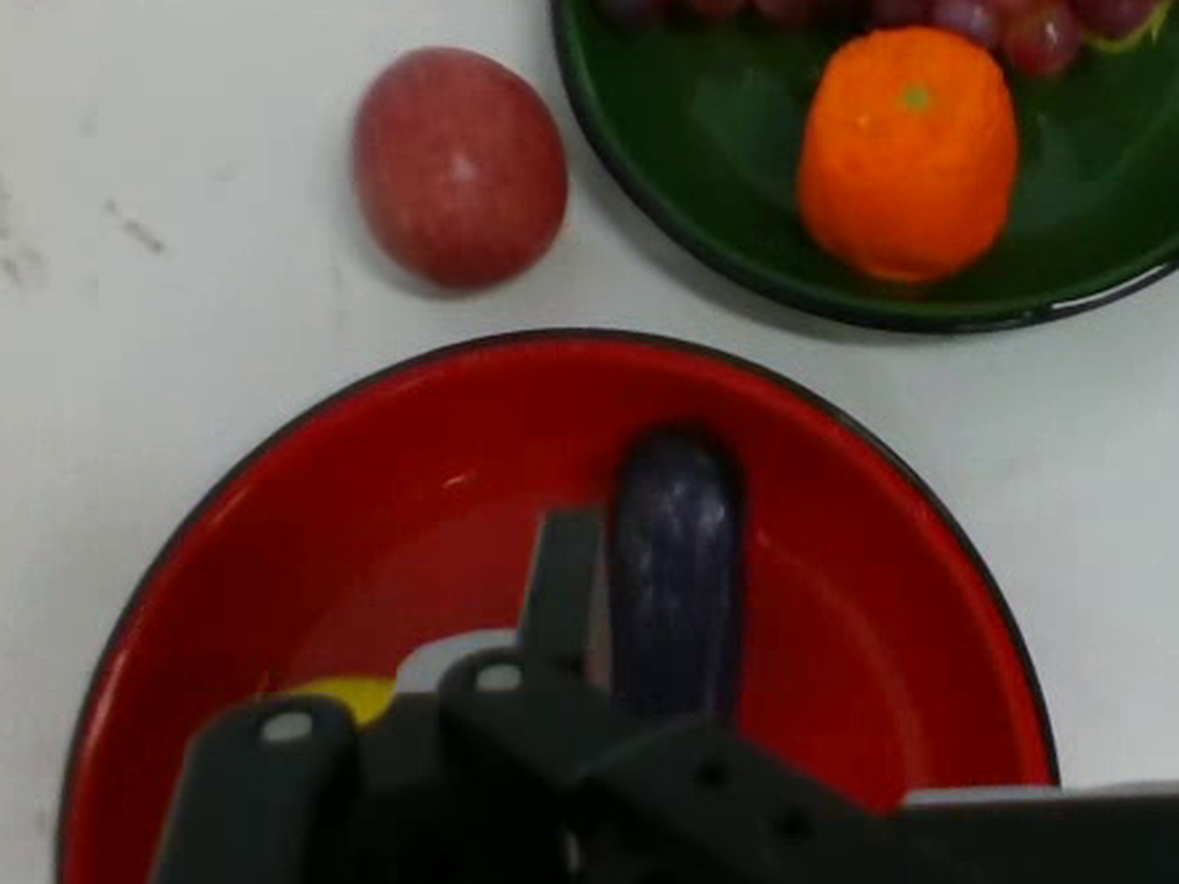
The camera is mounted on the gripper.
Q1. is the reddish round fruit at 456,163 over 0.089m wide
Format: JSON
A1. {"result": false}

Q2. Which has the larger distance to the camera, the dark green plate at 695,110 or the purple eggplant at 677,565? Format: JSON
A2. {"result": "dark green plate"}

Q3. I want to know how far the red plate at 320,483 is from the camera. Answer in meters. Format: JSON
A3. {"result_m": 0.426}

